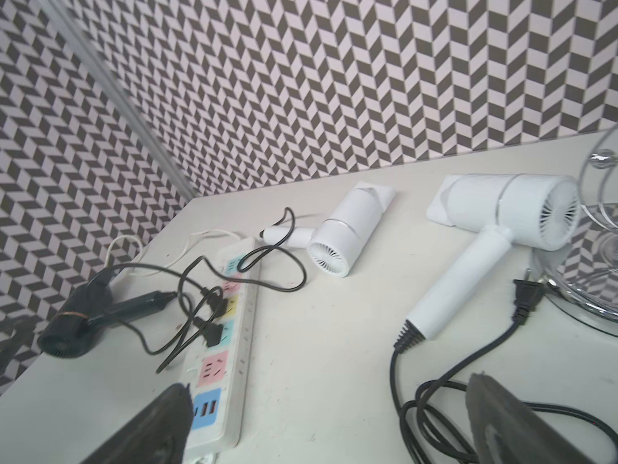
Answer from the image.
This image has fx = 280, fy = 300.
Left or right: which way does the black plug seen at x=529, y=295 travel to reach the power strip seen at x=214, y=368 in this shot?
left
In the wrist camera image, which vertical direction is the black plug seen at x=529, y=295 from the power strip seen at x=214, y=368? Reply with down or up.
up
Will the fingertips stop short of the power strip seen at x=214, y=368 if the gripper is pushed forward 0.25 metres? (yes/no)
no
